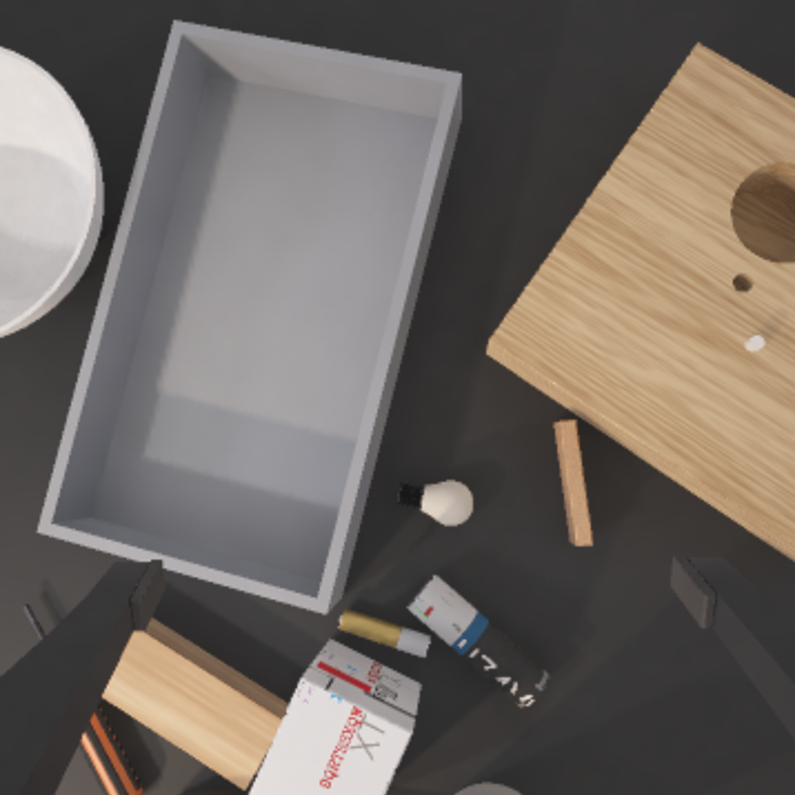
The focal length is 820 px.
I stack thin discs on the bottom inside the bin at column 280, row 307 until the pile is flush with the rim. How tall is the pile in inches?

~1.6 inches

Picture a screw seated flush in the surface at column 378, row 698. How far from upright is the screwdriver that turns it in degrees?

~90°

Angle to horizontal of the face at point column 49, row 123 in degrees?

~58°

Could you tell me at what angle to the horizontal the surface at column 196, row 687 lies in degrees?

~0°

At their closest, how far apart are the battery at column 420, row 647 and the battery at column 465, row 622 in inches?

~0.2 inches

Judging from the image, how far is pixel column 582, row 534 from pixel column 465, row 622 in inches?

~2.7 inches

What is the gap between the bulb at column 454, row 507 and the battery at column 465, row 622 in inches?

~1.0 inches

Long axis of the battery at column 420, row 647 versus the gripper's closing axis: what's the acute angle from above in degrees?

~17°

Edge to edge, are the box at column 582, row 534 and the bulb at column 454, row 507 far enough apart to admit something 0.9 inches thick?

yes

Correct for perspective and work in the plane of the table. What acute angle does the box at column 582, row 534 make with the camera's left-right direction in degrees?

~83°

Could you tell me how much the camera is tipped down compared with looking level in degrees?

~84°

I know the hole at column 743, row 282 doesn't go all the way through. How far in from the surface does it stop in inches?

~0.6 inches

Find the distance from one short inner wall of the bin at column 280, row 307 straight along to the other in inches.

~9.5 inches

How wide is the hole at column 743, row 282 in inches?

~0.3 inches

